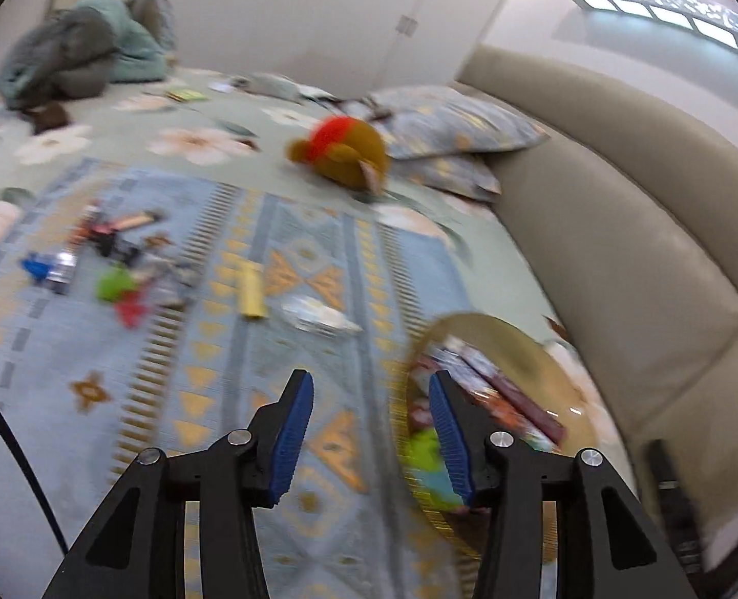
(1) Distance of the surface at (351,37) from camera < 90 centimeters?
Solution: No.
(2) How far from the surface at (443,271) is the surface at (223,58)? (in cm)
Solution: Best guess: 208.0 centimeters.
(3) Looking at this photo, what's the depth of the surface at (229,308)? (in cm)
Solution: Somewhere near 30.0 centimeters.
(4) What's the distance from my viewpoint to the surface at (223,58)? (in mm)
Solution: 1433 millimeters, roughly.
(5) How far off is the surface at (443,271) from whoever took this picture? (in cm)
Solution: Close to 51.3 centimeters.
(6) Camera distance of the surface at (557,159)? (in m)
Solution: Roughly 0.661 meters from the viewpoint.
